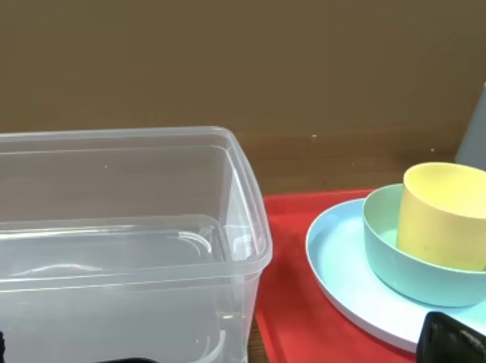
Question: Does the TCP fall short of the tub @ <23, 247> after 10cm along its heading?
Answer: Yep

Question: From where this photo was taken, how far away is the stacked dishes @ <445, 212> (centimeters)? Tell me briefly.
Answer: The stacked dishes @ <445, 212> has a depth from the camera of 28.2cm.

Question: Does the end effector need a leftward or rightward shift to align with the stacked dishes @ <445, 212>? Tell me briefly.
Answer: Relative to my fingers, the stacked dishes @ <445, 212> is on my right.

Question: From the wrist camera, does the tub @ <23, 247> show up left or right of the gripper? Tell me briefly.
Answer: To bring the tool in line with the tub @ <23, 247>, nudge it left.

